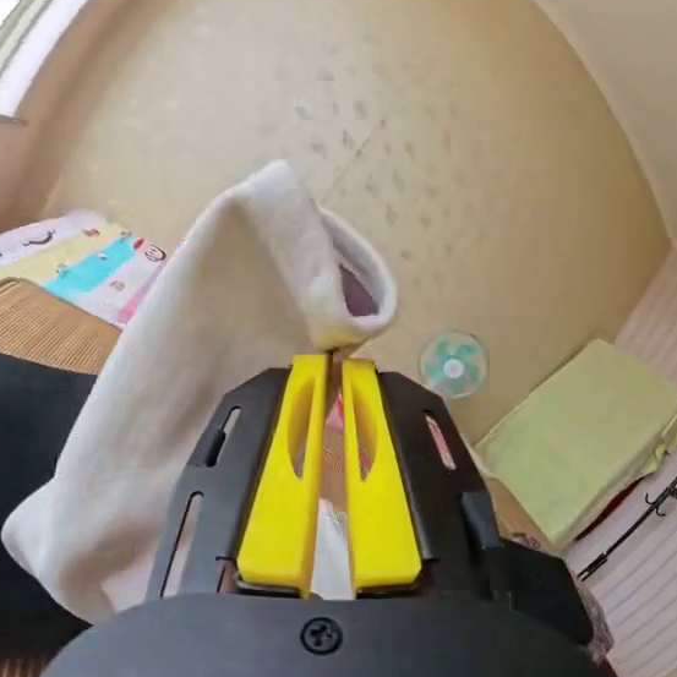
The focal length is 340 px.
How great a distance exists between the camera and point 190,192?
4.253ft

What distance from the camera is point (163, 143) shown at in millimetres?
1181

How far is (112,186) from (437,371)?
68.90 inches

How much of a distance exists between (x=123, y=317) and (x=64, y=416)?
515 millimetres

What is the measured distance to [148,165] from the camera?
1.203 meters

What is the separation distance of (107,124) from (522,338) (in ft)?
8.148

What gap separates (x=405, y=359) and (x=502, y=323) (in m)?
0.654

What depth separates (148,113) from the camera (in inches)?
43.81

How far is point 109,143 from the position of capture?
1116mm

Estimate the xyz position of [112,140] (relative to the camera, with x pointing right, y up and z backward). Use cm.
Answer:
(-91.5, 82.8, -111.3)

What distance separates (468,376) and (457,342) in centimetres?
18.9

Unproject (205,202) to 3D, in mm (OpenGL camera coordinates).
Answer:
(-549, 569, -1323)

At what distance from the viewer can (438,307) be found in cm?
183.3

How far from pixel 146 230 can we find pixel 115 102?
57.7 centimetres

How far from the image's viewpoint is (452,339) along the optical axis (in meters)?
1.692

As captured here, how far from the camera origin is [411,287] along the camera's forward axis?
1742mm

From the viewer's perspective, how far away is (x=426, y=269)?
1719mm

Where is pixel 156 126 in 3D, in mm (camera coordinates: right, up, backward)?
(-726, 865, -1144)
